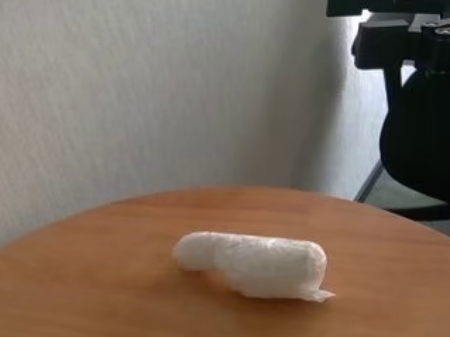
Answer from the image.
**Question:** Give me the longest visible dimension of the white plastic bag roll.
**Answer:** 12.2 cm

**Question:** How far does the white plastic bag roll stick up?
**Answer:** 4.4 cm

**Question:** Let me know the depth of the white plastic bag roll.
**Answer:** 41.8 cm

